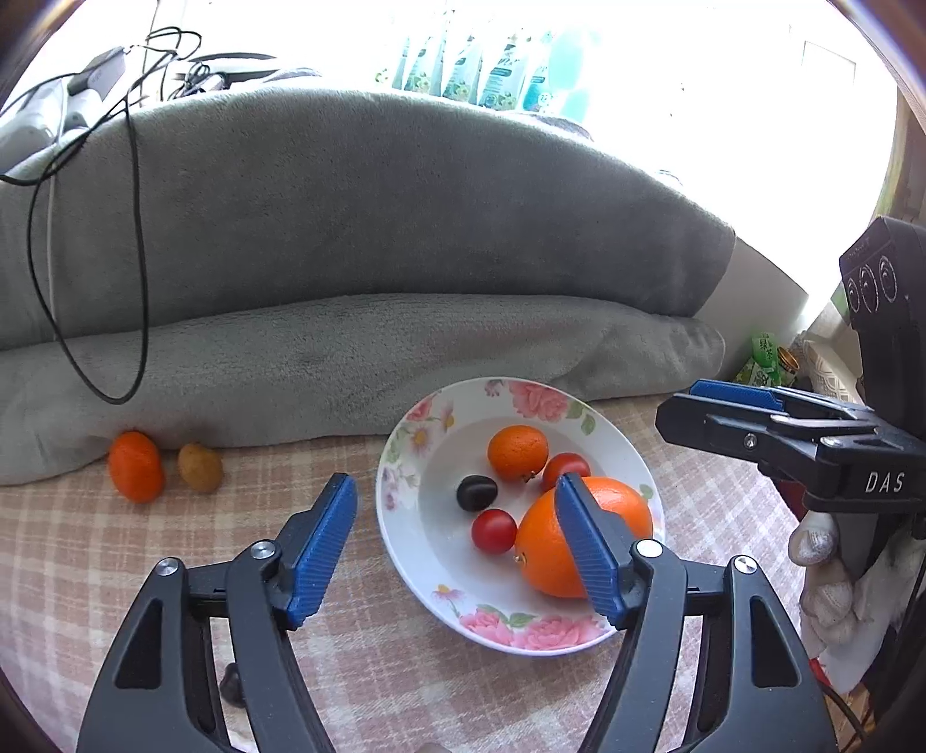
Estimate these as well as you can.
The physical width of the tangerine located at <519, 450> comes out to 1.5 in.
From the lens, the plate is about 6.2 in away.
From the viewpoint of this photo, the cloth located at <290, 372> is 7.2 in away.
